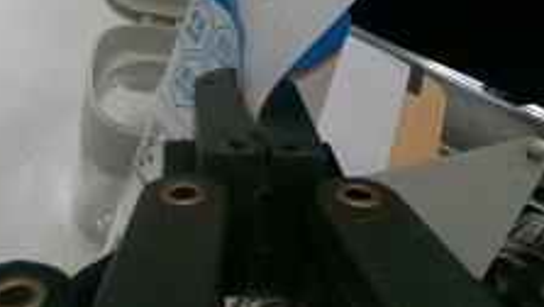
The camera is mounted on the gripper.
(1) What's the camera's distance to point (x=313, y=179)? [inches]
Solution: I'd say 3.5 inches.
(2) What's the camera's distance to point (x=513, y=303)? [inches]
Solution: I'd say 2.6 inches.
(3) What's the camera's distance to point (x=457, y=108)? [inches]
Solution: I'd say 66.0 inches.
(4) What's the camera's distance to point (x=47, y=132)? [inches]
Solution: I'd say 12.9 inches.
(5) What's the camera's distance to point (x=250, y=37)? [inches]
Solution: I'd say 4.4 inches.
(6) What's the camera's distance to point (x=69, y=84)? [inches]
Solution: I'd say 14.2 inches.
